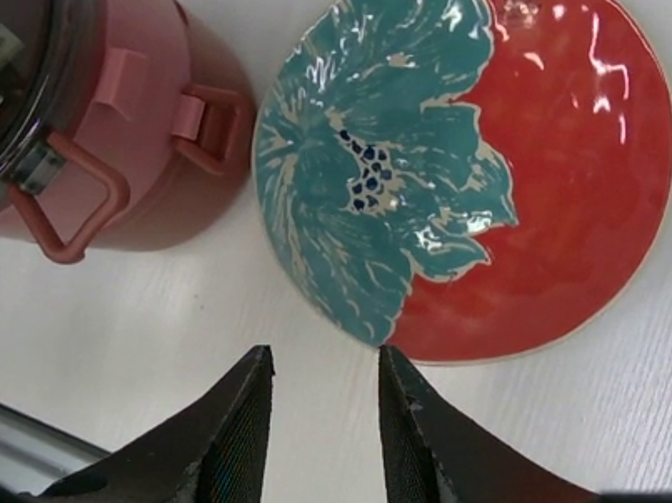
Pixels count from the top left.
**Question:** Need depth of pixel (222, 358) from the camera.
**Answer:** Approximately 387 millimeters.

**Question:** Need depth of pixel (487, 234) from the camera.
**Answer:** Approximately 339 millimeters.

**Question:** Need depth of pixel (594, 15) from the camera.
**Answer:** Approximately 320 millimeters.

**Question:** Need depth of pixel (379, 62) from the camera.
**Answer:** Approximately 360 millimeters.

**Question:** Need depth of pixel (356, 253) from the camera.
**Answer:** Approximately 355 millimeters.

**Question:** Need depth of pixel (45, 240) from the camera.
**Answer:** Approximately 222 millimeters.

